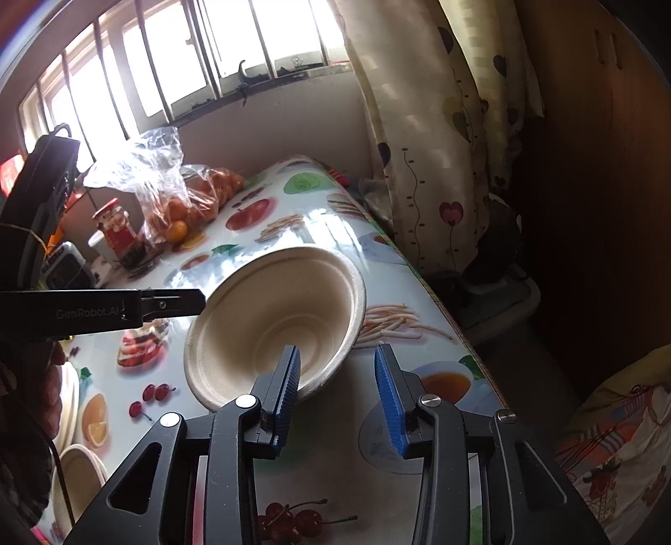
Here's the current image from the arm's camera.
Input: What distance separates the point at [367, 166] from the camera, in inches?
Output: about 25.7 in
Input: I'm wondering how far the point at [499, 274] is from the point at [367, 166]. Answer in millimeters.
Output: about 454 mm
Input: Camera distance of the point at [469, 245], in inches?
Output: about 15.9 in
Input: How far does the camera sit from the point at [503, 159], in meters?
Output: about 0.567 m
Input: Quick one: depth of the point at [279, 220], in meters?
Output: about 0.342 m
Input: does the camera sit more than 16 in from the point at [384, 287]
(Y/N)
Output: N
